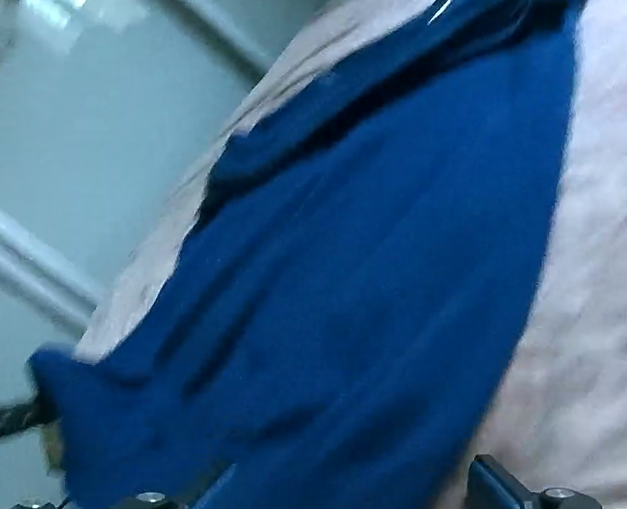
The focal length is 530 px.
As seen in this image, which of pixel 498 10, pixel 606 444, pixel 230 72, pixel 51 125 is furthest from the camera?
pixel 230 72

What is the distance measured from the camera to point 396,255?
0.242m

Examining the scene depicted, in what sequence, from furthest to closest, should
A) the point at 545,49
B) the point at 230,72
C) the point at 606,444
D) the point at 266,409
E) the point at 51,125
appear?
1. the point at 230,72
2. the point at 51,125
3. the point at 545,49
4. the point at 266,409
5. the point at 606,444

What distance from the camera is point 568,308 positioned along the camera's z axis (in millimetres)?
158

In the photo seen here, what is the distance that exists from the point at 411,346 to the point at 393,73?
263 mm

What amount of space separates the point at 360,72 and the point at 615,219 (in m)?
0.366

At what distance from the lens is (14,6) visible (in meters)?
0.974

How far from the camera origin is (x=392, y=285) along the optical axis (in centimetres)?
23.0

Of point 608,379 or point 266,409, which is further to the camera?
point 266,409

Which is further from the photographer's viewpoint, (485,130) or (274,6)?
(274,6)

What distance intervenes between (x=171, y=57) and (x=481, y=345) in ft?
3.962

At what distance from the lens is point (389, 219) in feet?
0.894

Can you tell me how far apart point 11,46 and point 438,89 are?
1039 millimetres

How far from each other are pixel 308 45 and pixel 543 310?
805 mm

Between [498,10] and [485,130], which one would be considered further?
[498,10]

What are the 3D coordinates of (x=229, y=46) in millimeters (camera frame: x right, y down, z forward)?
(-218, -538, 1276)

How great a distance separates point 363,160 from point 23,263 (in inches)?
33.42

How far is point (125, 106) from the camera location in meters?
1.112

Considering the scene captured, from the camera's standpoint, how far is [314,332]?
0.821 ft

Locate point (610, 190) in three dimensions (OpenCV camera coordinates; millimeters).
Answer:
(109, -27, 175)

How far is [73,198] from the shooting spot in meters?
1.026

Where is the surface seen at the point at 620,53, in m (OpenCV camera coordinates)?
(0.151, -0.110, 0.225)

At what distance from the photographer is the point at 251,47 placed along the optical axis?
126.4 centimetres
